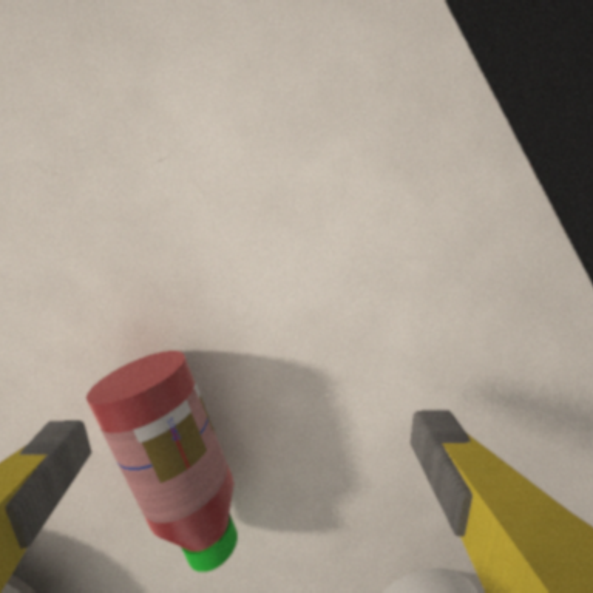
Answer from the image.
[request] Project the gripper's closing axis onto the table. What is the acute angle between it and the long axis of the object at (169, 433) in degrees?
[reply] 76 deg
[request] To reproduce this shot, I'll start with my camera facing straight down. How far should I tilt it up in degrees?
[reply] 17 deg
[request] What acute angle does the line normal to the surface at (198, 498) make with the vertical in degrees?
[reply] 29 deg
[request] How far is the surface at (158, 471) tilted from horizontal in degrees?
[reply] 2 deg
